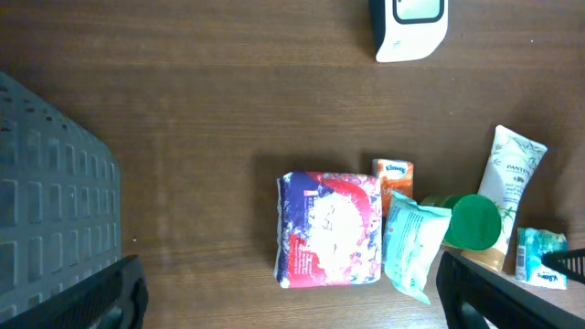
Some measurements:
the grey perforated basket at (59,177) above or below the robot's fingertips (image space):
above
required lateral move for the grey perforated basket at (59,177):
left
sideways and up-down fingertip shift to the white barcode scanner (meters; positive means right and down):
0.151, -0.071
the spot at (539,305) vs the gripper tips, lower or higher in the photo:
lower
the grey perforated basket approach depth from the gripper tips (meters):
0.143
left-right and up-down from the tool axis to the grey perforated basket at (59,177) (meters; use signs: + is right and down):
-0.194, 0.045
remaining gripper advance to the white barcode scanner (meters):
0.361
